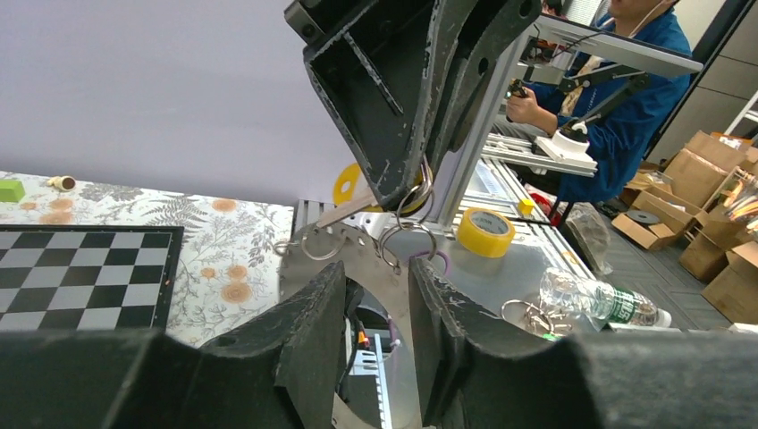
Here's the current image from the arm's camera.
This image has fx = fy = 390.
Question: Sweeping sideways from the photo's centre, which direction gets you to the bottle located at (588,297) before you hit the edge, left or right?
1. left 2. right
Answer: 2

Question: Suppose the image is mirrored top-to-bottom; is the bottle located at (588,297) then positioned lower in it than the tape roll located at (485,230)?
1. no 2. yes
Answer: 1

Question: Turning the photo upside down by flipping it top to bottom, on which side would the bottle located at (588,297) appear, right or left?
1. left 2. right
Answer: 2

